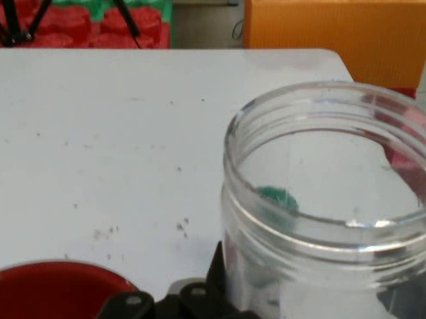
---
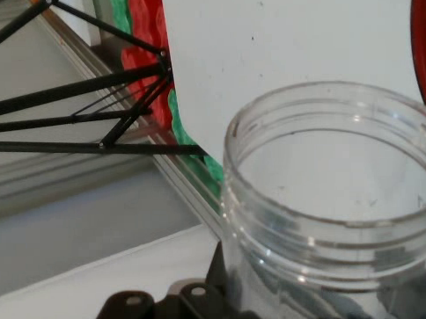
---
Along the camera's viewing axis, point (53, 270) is 0.864 m out.
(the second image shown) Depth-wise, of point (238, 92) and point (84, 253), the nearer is point (238, 92).
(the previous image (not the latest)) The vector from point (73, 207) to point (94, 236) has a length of 0.048 m.
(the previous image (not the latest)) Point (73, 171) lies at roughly 0.556 m from the camera.
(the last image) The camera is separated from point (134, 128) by 1.138 m.
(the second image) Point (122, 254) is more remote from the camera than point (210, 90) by 0.223 m.
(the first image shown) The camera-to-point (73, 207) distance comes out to 0.506 m.
